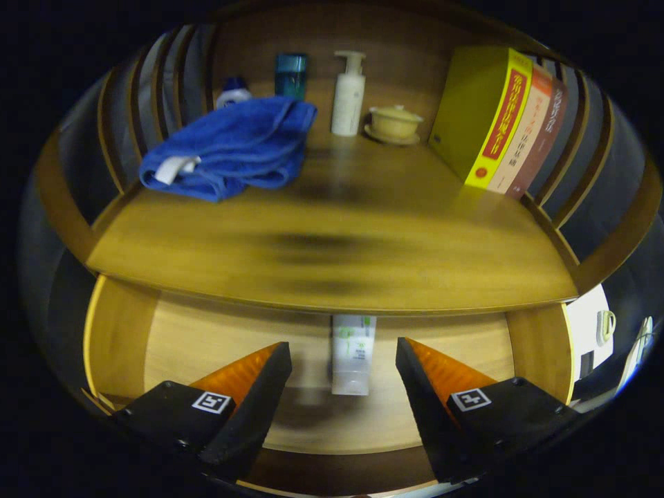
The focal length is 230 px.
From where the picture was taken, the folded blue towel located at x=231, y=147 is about 169 millimeters away.
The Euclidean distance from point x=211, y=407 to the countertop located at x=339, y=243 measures 139 millimeters.
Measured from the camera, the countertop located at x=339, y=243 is 162 millimeters away.
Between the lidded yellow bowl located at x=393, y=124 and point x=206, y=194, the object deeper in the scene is the lidded yellow bowl located at x=393, y=124.
